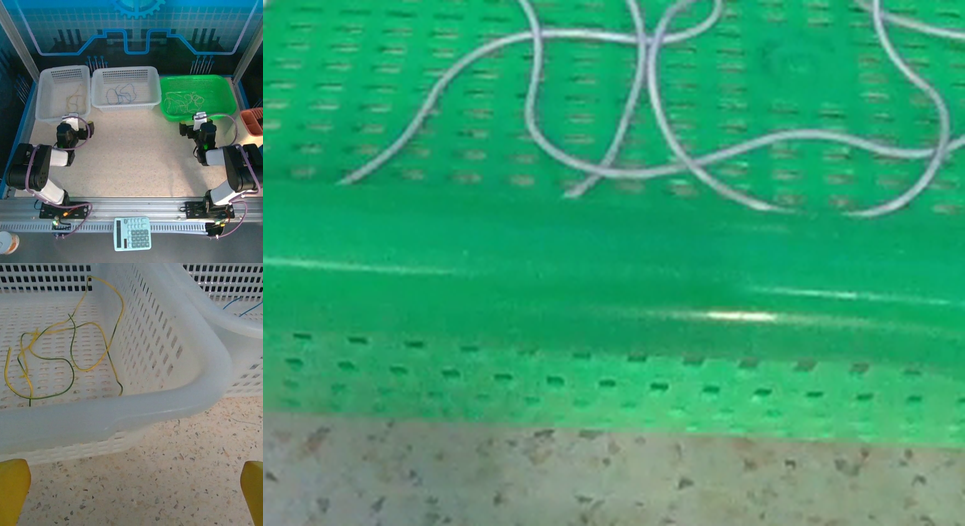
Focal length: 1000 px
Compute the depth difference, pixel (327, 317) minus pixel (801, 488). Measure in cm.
about -8.9 cm
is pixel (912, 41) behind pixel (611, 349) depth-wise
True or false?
true
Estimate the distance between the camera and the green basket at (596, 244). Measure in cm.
about 9.1 cm
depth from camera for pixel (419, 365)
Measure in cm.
about 14.6 cm
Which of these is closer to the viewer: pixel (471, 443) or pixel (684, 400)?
pixel (684, 400)
